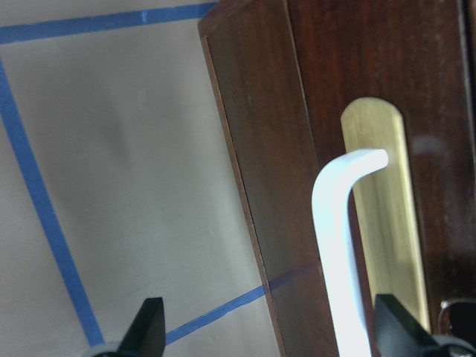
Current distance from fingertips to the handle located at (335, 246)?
4.9 centimetres
